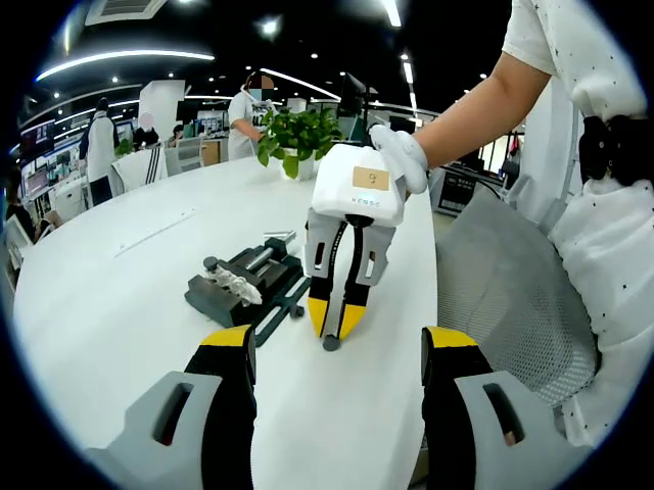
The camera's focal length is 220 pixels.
From the camera, how far is pixel <507, 255>?
0.229 m.
From the camera, how far is the potted plant seen at <302, 133>?
0.699 m.
From the camera, how far is pixel <400, 66>?
3.274 m.
From the camera, how far is pixel <447, 234>?
0.427 m.
